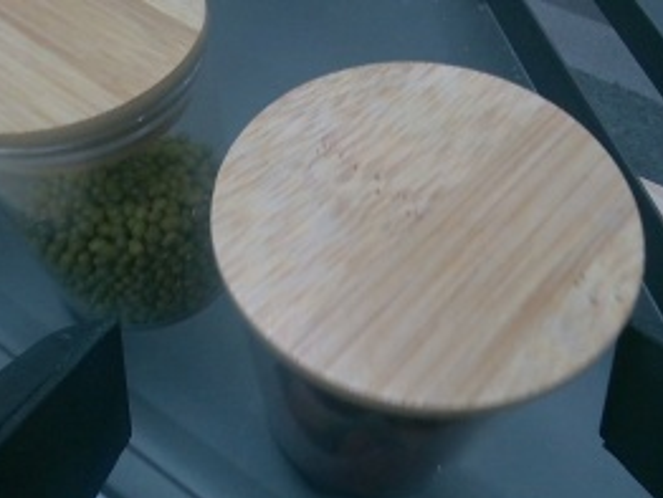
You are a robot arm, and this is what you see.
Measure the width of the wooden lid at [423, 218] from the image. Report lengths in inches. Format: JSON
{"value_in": 2.5}

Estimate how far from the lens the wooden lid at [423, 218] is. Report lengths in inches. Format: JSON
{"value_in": 3.2}

